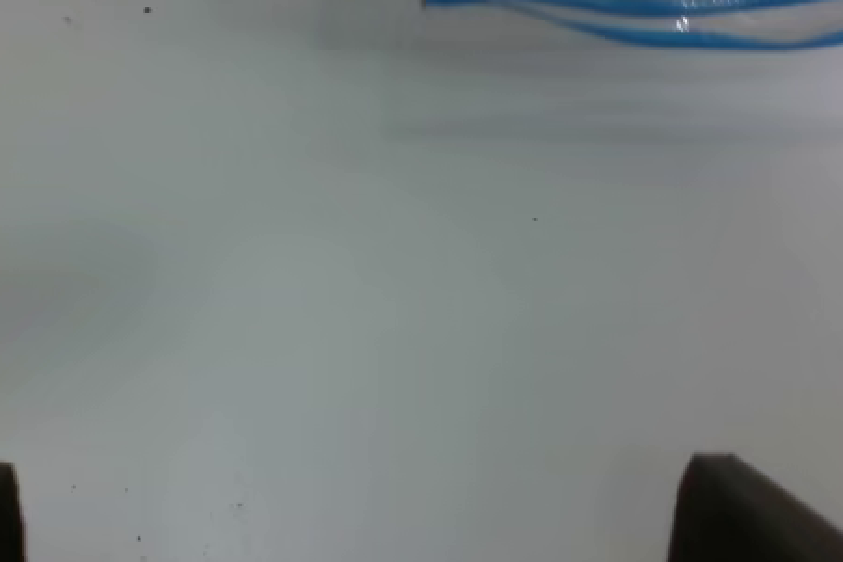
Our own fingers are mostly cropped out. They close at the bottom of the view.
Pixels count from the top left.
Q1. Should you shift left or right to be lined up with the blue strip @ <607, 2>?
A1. right

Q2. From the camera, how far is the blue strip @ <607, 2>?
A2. 0.467 metres

